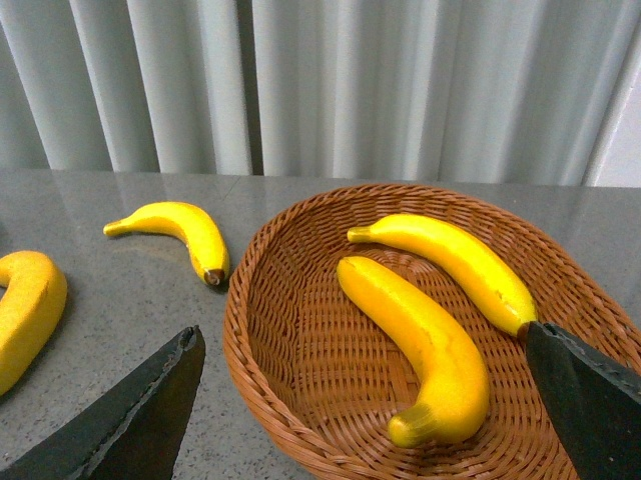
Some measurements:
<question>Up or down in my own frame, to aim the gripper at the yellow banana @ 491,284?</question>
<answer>Down</answer>
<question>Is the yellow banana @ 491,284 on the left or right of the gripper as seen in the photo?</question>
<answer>Right</answer>
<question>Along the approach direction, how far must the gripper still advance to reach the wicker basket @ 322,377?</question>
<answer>110 millimeters</answer>
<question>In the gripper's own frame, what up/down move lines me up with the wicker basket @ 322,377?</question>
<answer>Down by 140 millimeters</answer>
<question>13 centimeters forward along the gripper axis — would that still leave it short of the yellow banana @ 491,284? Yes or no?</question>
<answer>Yes</answer>
